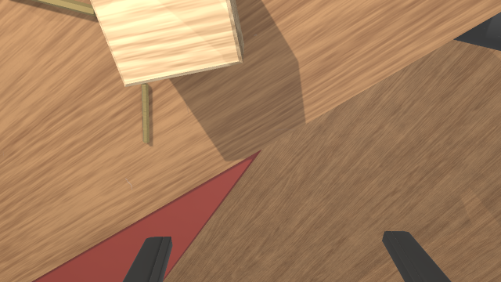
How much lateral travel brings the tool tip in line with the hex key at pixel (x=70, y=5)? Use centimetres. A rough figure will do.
left: 10 cm

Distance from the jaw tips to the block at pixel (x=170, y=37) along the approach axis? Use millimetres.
56 mm

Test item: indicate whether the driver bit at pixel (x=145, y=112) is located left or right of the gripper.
left

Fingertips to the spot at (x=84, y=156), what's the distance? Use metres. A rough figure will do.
0.17 m

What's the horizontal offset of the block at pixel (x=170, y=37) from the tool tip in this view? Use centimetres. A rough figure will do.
left: 4 cm

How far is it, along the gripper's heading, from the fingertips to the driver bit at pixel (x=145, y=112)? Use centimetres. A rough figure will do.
11 cm

